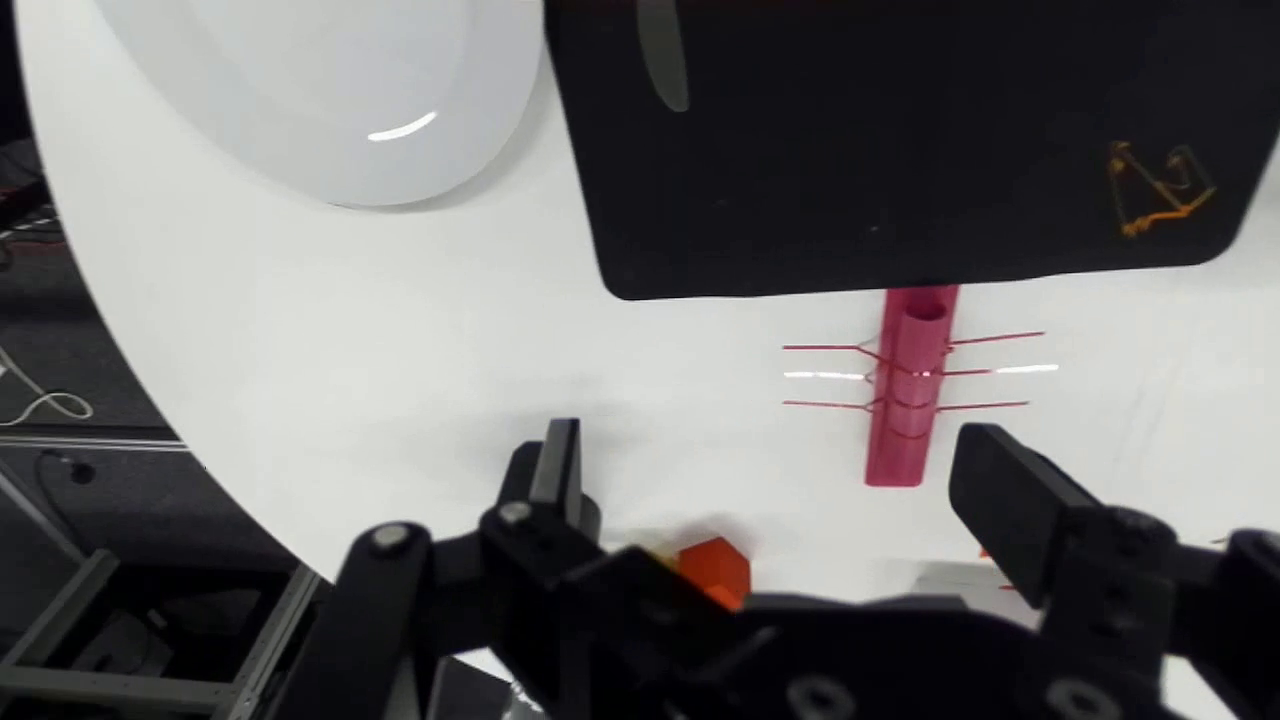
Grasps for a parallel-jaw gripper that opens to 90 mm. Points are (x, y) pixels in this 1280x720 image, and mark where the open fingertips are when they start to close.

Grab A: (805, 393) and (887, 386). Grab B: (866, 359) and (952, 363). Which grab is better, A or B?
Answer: B

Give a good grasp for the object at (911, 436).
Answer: [[863, 402], [946, 401]]

